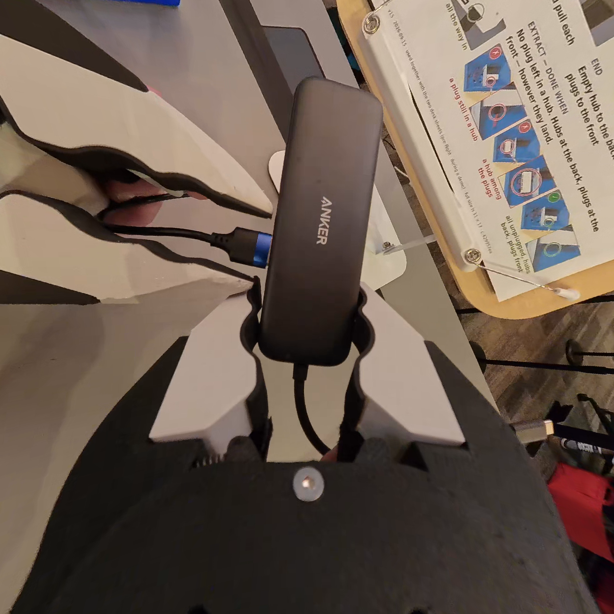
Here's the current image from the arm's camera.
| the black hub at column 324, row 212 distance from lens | 4 in. |
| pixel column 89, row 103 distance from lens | 3 in. |
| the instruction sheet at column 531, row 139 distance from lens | 8 in. |
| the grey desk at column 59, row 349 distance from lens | 9 in. |
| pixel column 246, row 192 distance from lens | 4 in. |
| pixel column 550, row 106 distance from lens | 7 in. |
